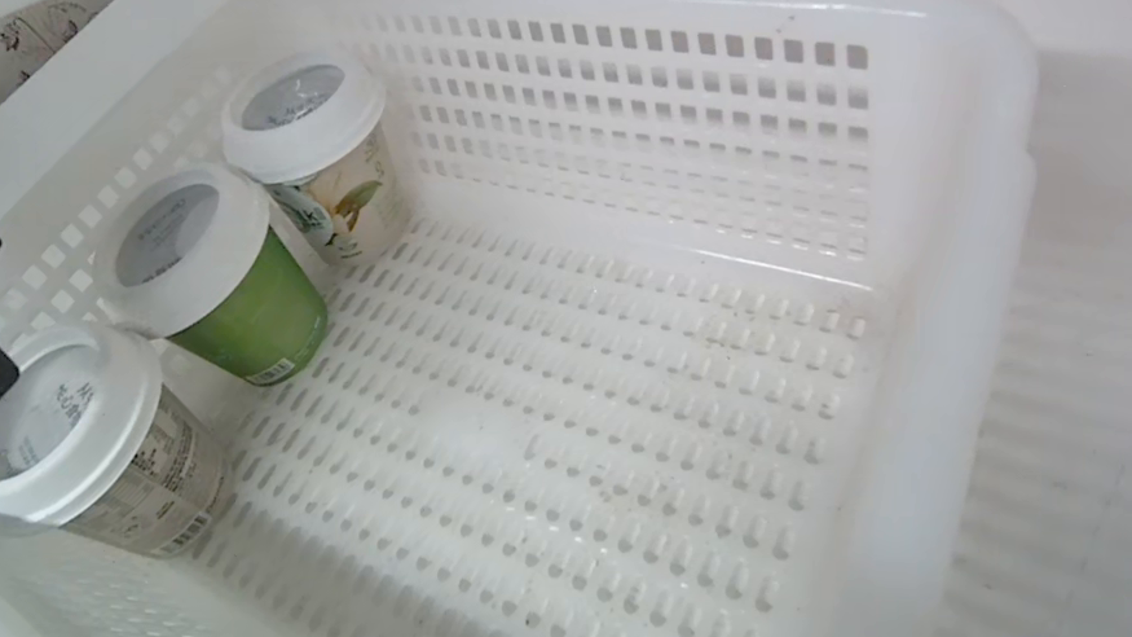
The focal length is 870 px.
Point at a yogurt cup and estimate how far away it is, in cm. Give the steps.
Location: (299, 122)
Edge pixels: (259, 73), (406, 223)
Size in the image = √((406 − 259)² + (223 − 73)²) = 210 px
Actual size ≈ 9.4 cm
Depth = focal length × actual size ÷ size in the image = 870 × 9.4 ÷ 210 = 38.9 cm
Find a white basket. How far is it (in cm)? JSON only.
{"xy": [600, 483], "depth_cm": 31.2}
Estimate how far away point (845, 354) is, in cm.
31.3
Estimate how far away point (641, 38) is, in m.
0.324
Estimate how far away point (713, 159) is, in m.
0.337
